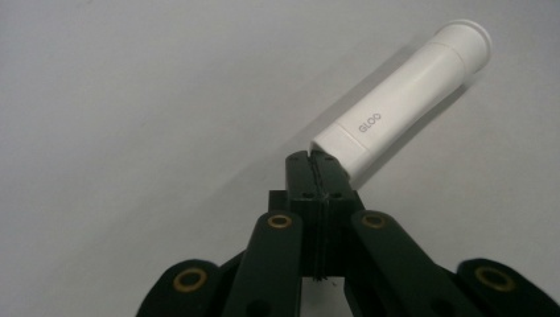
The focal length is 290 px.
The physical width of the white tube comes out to 1.8 centimetres.
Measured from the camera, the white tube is 10.2 centimetres away.
